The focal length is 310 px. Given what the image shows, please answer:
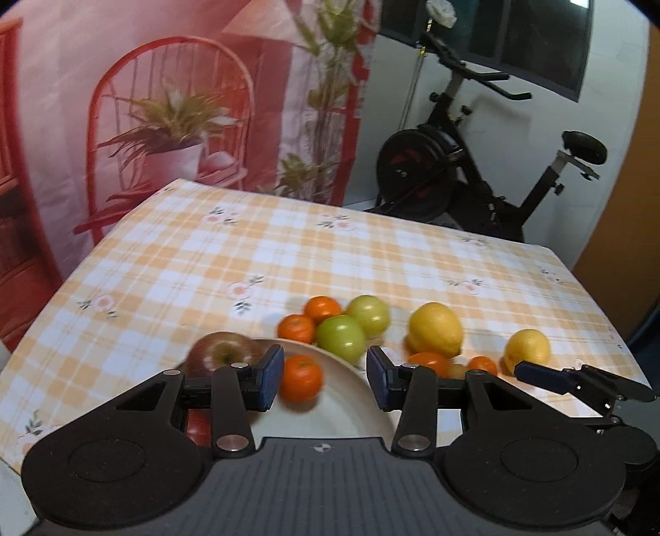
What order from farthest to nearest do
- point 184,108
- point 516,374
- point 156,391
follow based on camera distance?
point 184,108, point 516,374, point 156,391

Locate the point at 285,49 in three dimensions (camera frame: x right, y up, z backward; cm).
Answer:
(-9.4, 58.3, -61.9)

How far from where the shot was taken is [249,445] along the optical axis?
0.060 metres

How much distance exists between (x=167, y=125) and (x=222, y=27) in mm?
248

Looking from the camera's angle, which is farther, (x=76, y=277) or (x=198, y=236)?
(x=198, y=236)

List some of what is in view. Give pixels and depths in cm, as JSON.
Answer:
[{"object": "cream plate", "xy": [351, 408], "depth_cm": 24.2}, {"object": "checked tablecloth", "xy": [371, 256], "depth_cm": 44.7}, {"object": "red apple", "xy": [221, 355], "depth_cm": 20.6}, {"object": "lemon", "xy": [435, 330], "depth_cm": 28.1}, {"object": "tangerine", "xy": [301, 378], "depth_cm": 23.1}]

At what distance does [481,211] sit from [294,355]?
124.2cm

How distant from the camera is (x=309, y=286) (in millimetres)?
373

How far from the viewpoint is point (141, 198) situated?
564mm

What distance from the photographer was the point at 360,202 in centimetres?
174.9

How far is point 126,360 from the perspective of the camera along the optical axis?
244 millimetres

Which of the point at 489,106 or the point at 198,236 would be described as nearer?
the point at 198,236

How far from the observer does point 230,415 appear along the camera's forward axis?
0.071 m

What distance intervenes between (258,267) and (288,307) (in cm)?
7.8

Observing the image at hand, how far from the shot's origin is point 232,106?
0.615 metres

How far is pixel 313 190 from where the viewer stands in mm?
1019

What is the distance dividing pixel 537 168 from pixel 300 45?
119.3 centimetres

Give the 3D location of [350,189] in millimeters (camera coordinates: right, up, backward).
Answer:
(151, 501, -1666)
